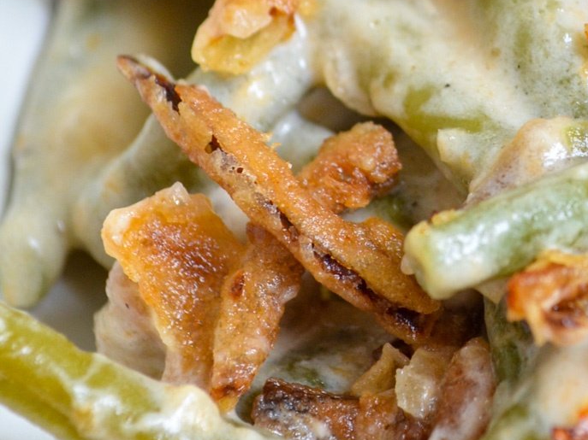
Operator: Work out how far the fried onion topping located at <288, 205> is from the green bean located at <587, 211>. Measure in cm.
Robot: Around 3.7 cm, point to point.
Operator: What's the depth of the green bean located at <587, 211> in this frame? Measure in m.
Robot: Around 0.228 m.
